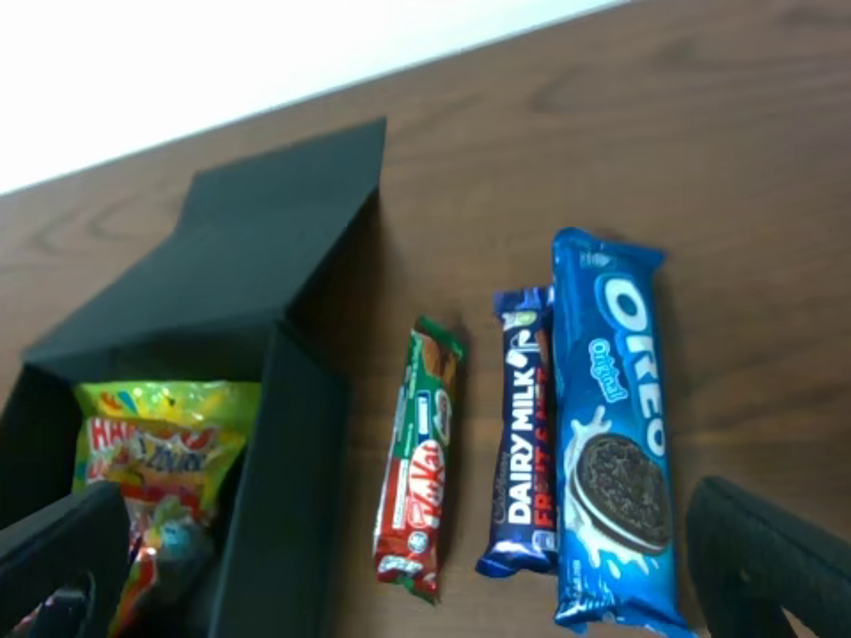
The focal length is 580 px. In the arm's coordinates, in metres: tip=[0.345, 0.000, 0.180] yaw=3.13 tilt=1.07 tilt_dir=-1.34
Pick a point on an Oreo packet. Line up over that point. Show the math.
Oreo packet: pixel (614, 481)
Going straight down, the gripper lands at: (581, 635)
Gap right in the image ≈ 0.027 m
Gap up in the image ≈ 0.050 m
Image right, in the arm's axes = (cos(yaw), sin(yaw)) = (cos(3.13), sin(3.13)) = (-1.000, 0.012)
Image up, in the arm's axes = (-sin(yaw), cos(yaw)) = (-0.012, -1.000)
Move = gap right × image right + gap up × image up = 0.027 × (-1.000, 0.012) + 0.050 × (-0.012, -1.000) = (-0.028, -0.050) m
New position = tip + move = (0.345, 0.000) + (-0.028, -0.050) = (0.317, -0.050) m
Distance to move = √((-0.028)² + (-0.050)²) = 0.057 m
Already lined up (within 0.02 m)? 0.057 ≥ 0.02, so no
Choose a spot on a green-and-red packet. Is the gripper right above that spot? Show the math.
Green-and-red packet: pixel (410, 513)
Going straight down, the gripper lands at: (581, 635)
Gap right in the image ≈ -0.067 m
Gap up in the image ≈ 0.051 m
Image right, in the arm's axes = (cos(yaw), sin(yaw)) = (cos(3.13), sin(3.13)) = (-1.000, 0.012)
Image up, in the arm's axes = (-sin(yaw), cos(yaw)) = (-0.012, -1.000)
Move = gap right × image right + gap up × image up = -0.067 × (-1.000, 0.012) + 0.051 × (-0.012, -1.000) = (0.066, -0.052) m
New position = tip + move = (0.345, 0.000) + (0.066, -0.052) = (0.411, -0.052) m
Distance to move = √(0.066² + (-0.052)²) = 0.084 m
Lined up (within 0.02 m)? 0.084 ≥ 0.02, so no
